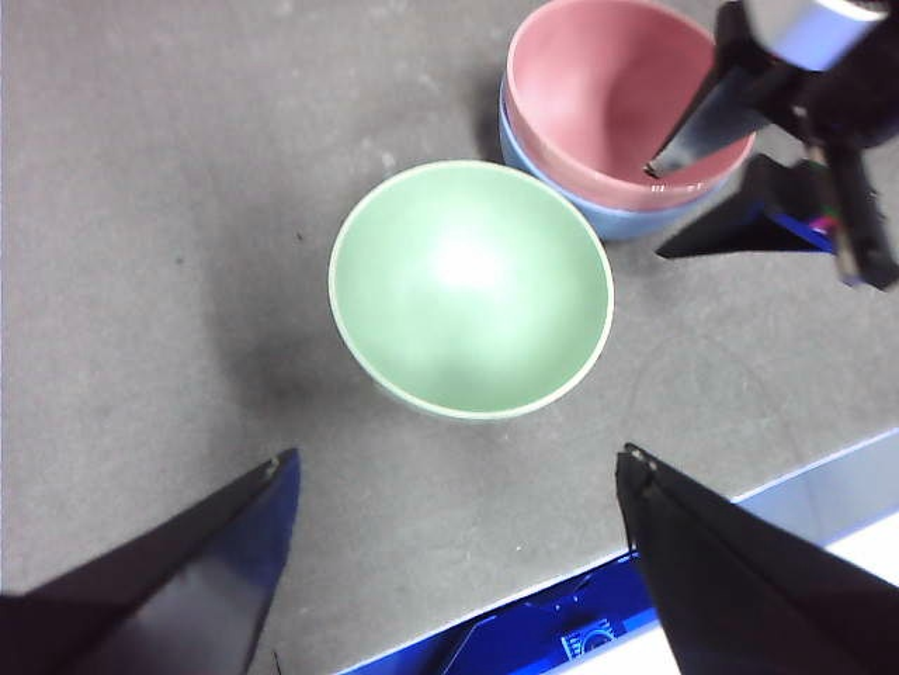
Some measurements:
Operator: Is the width of the green bowl seen at <472, 287> over 0.08 m? True or false?
Robot: true
Operator: Tell me which way the red bowl seen at <599, 86> should move sideways to be centred in the frame.
Robot: left
Operator: Express, in the camera's frame, the shift needed to bring the green bowl seen at <472, 287> to the location of the blue bowl seen at <604, 215>: left/right, up/down, forward/back.
Robot: right 0.074 m, up 0.038 m, back 0.035 m
Operator: vertically in the picture, does the green bowl seen at <472, 287> go down or up to reach the red bowl seen at <599, 86>?
Robot: up
